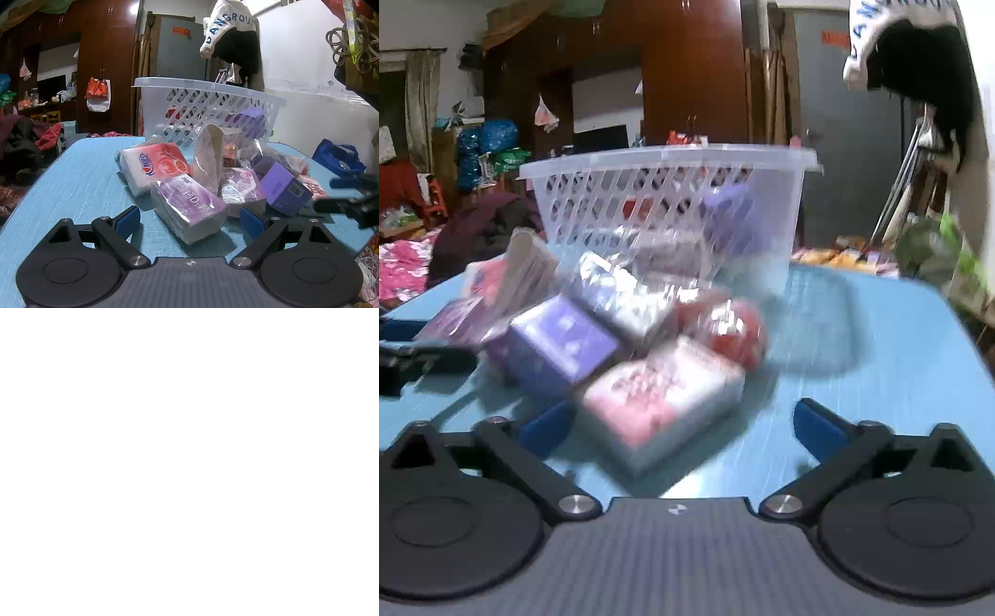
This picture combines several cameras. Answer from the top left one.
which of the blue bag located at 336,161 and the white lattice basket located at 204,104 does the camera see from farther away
The blue bag, it's more distant.
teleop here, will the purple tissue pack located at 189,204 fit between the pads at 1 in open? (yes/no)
no
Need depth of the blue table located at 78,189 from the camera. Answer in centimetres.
The blue table located at 78,189 sits about 18.3 cm away.
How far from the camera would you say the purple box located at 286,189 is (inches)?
Roughly 5.8 in.
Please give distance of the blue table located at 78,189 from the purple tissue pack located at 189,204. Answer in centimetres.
It comes to 14.5 cm.
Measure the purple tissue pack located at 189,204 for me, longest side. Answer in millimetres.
Approximately 66 mm.
